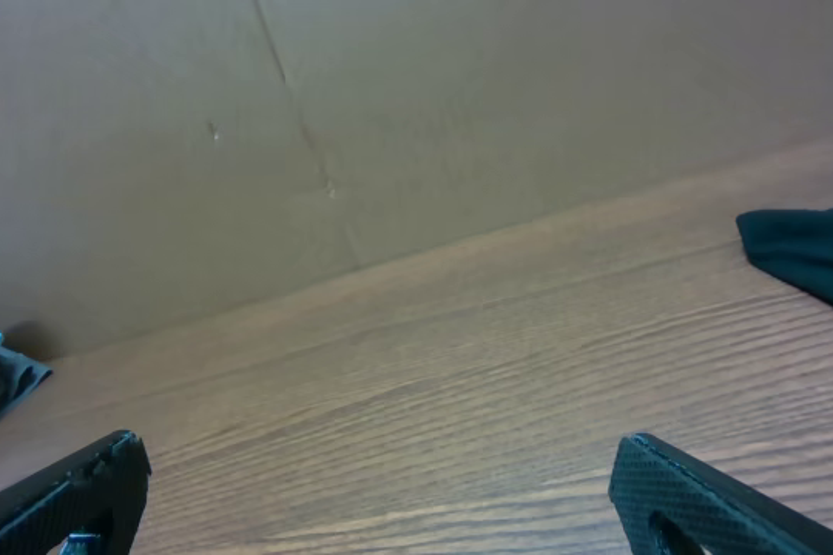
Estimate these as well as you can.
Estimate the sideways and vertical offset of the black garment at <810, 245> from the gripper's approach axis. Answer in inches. Right 12.5 in; down 2.4 in
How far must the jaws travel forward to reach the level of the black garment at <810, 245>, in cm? 27.3 cm
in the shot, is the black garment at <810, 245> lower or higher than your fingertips Higher
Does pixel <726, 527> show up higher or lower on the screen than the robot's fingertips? Lower
